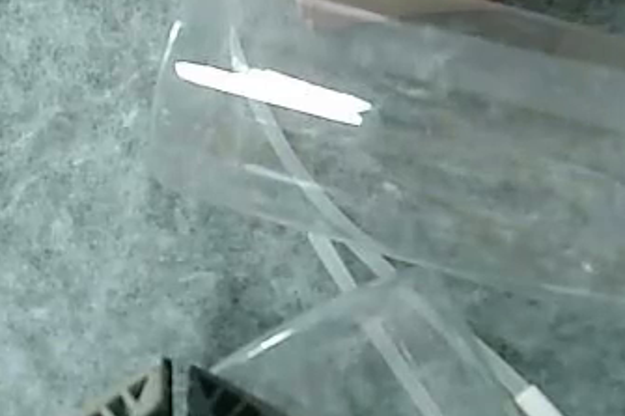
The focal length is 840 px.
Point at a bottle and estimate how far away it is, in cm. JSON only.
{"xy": [491, 144], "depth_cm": 14.9}
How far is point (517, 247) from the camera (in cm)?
15.0
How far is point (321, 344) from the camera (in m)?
0.15
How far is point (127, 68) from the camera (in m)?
0.18
